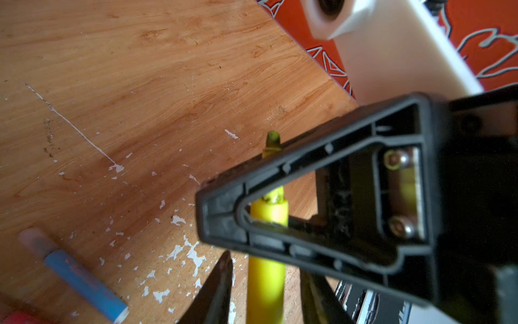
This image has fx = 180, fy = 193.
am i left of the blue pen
no

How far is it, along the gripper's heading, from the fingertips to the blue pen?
About 0.061 m.

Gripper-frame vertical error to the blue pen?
Around 0.099 m down, I think.

